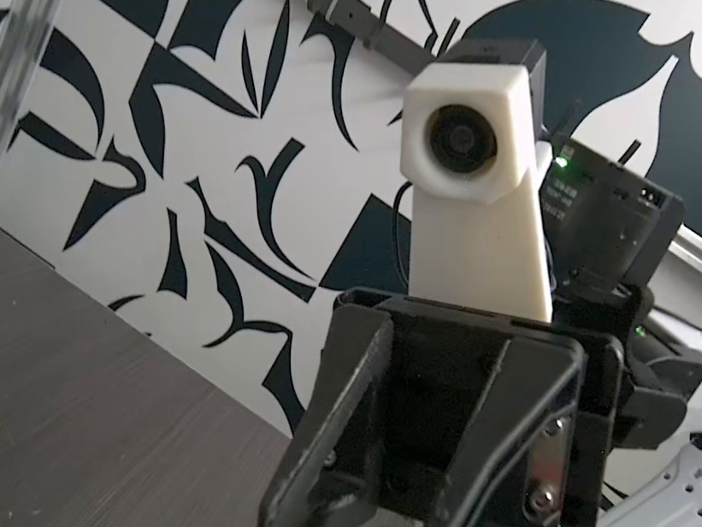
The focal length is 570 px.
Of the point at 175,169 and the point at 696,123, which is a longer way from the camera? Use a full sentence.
As for the point at 175,169 and the point at 696,123, the farther away is the point at 175,169.

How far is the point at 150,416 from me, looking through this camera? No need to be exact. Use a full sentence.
The point at 150,416 sits 0.62 meters from the camera.

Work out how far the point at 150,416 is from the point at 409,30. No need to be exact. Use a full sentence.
Between the point at 150,416 and the point at 409,30, the distance is 0.50 meters.

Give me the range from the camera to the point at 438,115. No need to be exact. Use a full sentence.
The point at 438,115 sits 0.16 meters from the camera.

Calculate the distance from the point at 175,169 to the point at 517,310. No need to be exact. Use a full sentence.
As the crow flies, the point at 175,169 to the point at 517,310 is 0.66 meters.

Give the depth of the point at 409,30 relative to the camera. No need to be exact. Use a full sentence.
From the lens, the point at 409,30 is about 0.68 meters away.

